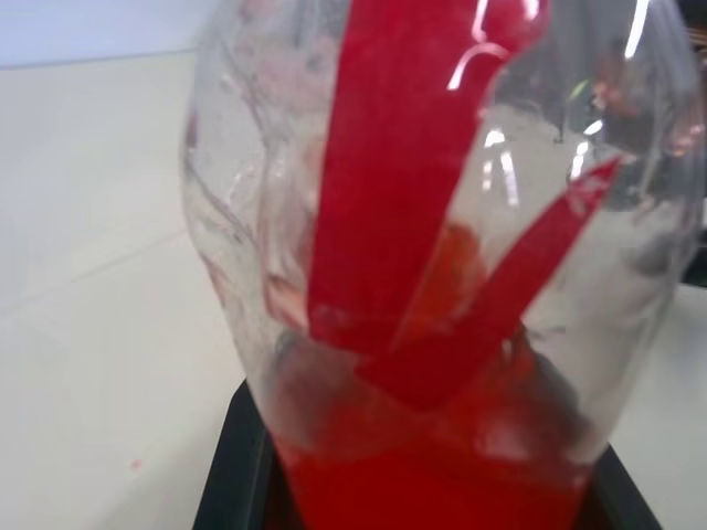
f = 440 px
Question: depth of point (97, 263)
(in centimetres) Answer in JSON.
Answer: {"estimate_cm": 24.0}

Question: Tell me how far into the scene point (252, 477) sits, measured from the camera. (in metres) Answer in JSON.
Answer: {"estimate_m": 0.060}

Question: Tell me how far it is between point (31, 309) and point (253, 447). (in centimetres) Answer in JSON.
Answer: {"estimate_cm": 20.4}

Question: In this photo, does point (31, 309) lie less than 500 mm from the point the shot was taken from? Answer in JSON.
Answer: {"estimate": true}

